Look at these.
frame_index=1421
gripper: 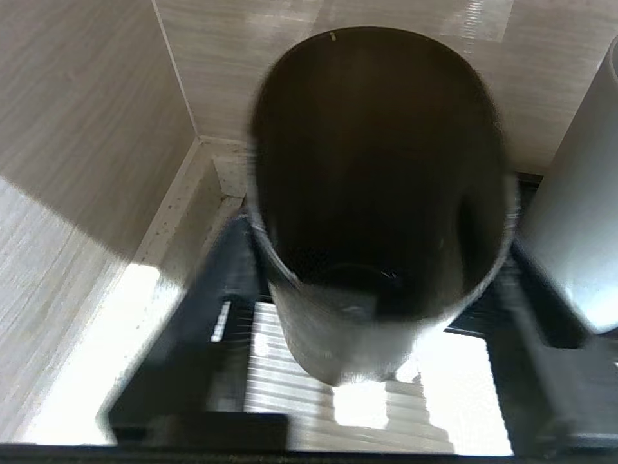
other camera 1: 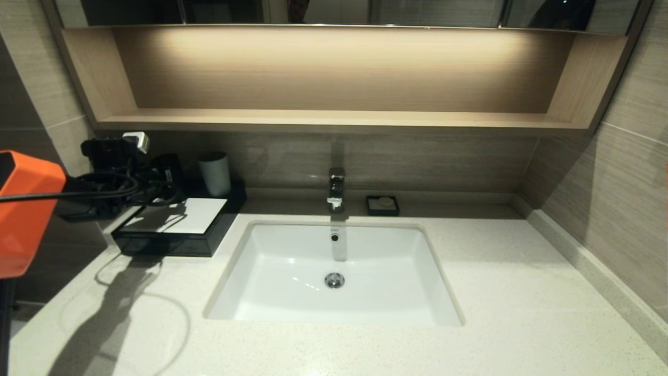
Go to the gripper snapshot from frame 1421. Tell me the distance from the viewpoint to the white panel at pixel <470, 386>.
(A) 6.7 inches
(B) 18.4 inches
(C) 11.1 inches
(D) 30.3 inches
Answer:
(A) 6.7 inches
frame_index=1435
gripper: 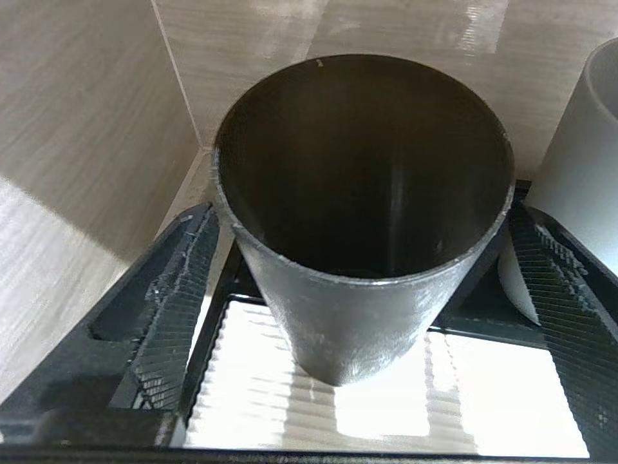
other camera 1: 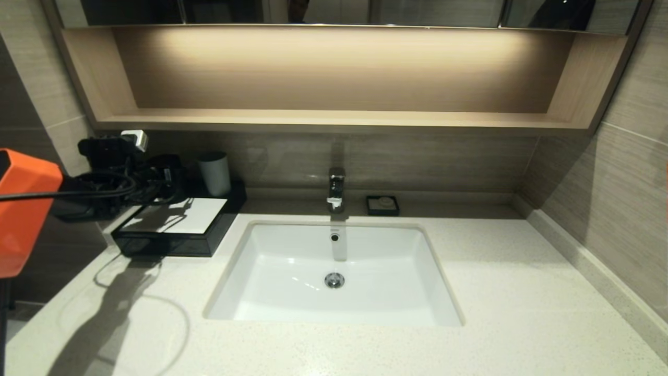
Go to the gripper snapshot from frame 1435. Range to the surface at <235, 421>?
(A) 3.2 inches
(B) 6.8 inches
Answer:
(B) 6.8 inches
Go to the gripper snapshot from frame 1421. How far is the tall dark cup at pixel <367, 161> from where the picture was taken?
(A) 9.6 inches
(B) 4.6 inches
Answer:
(B) 4.6 inches
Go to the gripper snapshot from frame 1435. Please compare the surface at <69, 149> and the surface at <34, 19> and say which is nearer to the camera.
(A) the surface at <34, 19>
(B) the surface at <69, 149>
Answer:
(A) the surface at <34, 19>
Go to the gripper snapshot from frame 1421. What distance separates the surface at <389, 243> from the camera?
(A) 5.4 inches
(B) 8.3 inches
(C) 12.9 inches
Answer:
(A) 5.4 inches
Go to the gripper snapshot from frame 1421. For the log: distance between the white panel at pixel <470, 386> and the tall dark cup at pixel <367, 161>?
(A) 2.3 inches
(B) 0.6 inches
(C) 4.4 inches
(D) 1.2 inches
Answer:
(C) 4.4 inches
